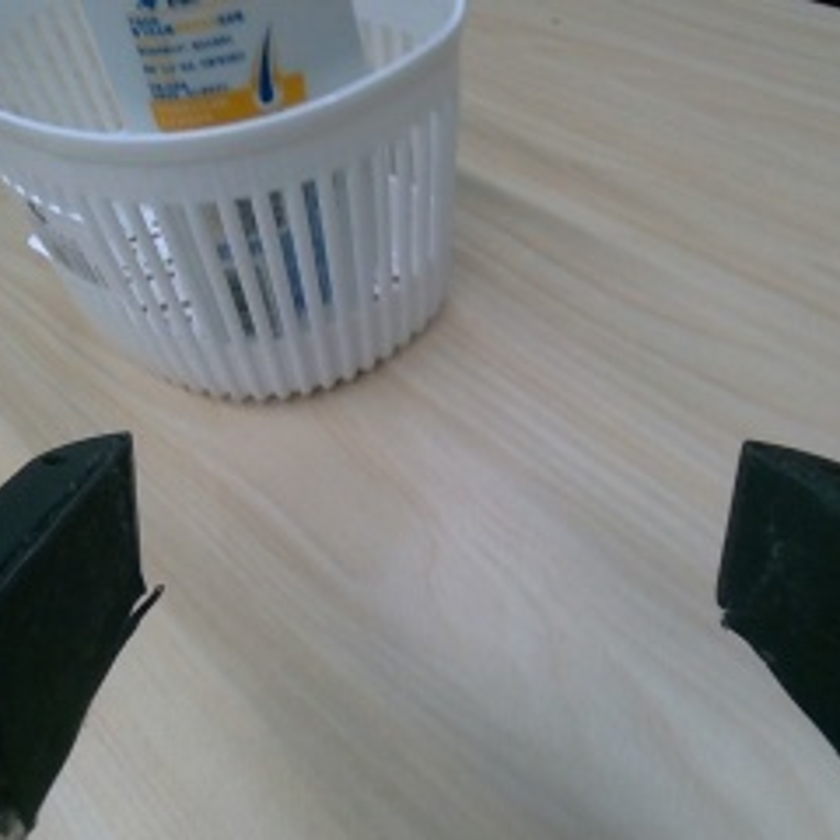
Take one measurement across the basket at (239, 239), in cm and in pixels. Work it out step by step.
True size ≈ 12.1 cm
Edges: (19, 199), (453, 199)
Size in pixels = 453 − 19 = 434 px
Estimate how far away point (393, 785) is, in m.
0.18
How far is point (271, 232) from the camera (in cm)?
18.9
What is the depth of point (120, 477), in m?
0.09
